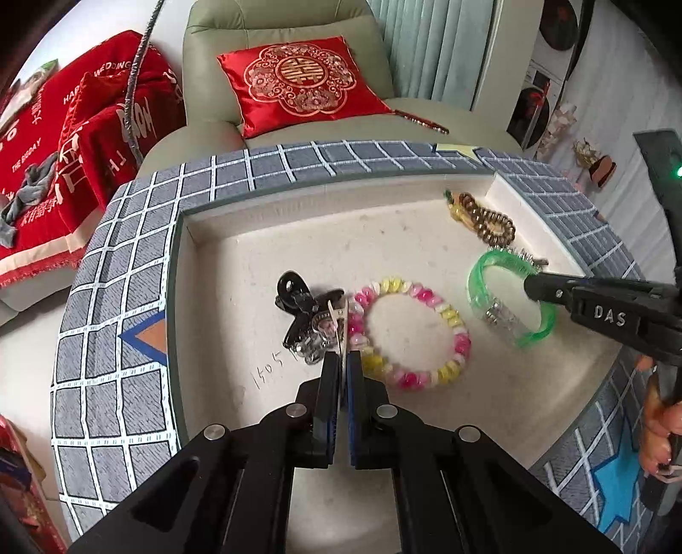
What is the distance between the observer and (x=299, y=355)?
13.1 cm

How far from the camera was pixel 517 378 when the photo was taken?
131 mm

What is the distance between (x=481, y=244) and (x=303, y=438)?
196mm

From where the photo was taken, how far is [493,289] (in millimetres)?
167

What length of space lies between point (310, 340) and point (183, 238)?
0.10 metres

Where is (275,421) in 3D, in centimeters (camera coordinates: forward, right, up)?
(6.8, -2.0, -3.8)

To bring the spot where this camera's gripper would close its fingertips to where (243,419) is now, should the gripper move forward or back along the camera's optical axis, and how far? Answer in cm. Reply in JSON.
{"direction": "back", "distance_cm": 2.0}

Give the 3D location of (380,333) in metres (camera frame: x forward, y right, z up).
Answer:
(0.142, 0.020, -0.023)

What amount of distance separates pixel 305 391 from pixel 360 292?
81 millimetres

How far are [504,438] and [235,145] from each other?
62.9 cm

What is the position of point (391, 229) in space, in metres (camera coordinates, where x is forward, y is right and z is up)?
(0.193, 0.035, 0.046)

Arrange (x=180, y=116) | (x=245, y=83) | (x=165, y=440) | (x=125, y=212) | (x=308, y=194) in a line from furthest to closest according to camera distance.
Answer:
(x=180, y=116) → (x=245, y=83) → (x=125, y=212) → (x=308, y=194) → (x=165, y=440)

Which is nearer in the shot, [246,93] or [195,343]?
[195,343]

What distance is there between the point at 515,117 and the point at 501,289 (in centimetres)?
157.5

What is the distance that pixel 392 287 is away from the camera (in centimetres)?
15.6

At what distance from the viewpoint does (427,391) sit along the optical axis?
0.413 feet

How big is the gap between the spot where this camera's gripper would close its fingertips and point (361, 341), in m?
0.01

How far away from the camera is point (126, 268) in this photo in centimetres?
16.1

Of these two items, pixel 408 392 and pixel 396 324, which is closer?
pixel 408 392

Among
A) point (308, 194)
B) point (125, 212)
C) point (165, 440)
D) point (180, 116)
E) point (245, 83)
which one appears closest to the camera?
point (165, 440)

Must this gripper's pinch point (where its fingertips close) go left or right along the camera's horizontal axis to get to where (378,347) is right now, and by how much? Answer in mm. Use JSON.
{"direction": "right", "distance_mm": 19}

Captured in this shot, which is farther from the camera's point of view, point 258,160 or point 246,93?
point 246,93

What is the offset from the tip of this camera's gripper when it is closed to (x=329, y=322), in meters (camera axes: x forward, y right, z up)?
(0.002, -0.007, 0.019)

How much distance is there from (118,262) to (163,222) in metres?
0.06

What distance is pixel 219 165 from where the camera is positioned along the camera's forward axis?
0.803 ft

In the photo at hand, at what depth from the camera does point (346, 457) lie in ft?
0.35

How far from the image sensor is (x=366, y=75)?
703 millimetres
